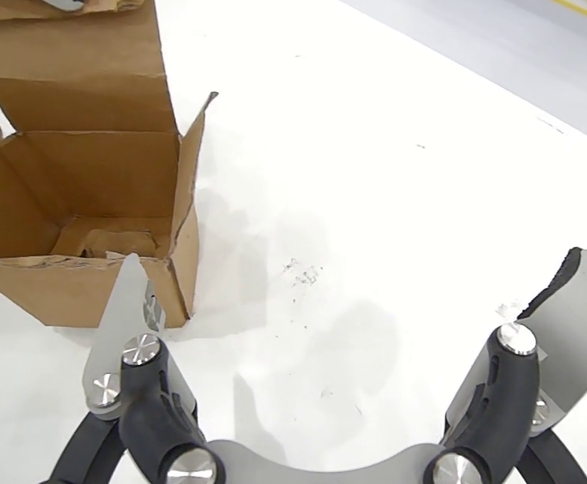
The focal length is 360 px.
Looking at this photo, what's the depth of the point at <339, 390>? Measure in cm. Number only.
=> 20.7
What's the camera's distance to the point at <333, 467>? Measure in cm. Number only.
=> 18.6
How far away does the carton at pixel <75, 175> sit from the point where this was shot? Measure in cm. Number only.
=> 23.7
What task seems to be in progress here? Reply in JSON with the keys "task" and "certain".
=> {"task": "possibly handling a cardboard box or its contents", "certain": false}
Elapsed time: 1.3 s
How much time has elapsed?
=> 1.3 seconds
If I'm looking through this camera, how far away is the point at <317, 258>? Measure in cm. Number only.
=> 25.5
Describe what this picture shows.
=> A two-fingered gripper is held over a scuffed white surface, with an open brown cardboard box on the left.
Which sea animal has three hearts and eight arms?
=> The octopus has three hearts and eight arms.
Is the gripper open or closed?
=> The gripper is open, with its two fingers spread wide apart.
